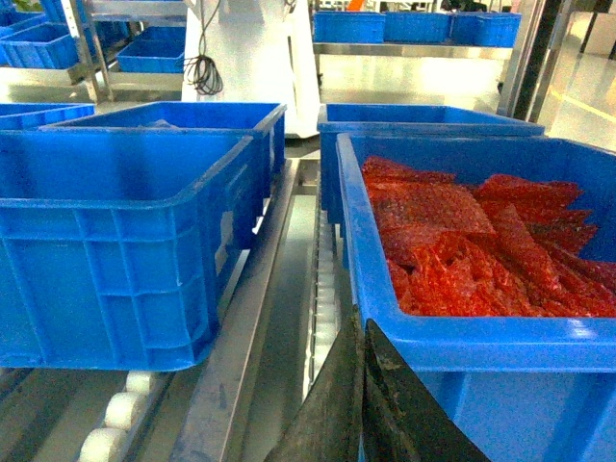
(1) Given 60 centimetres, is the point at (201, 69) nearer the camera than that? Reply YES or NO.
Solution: NO
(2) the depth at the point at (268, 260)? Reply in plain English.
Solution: It's about 53.2 centimetres away.
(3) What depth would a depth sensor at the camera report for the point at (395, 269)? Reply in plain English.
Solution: Maybe 32.8 centimetres.
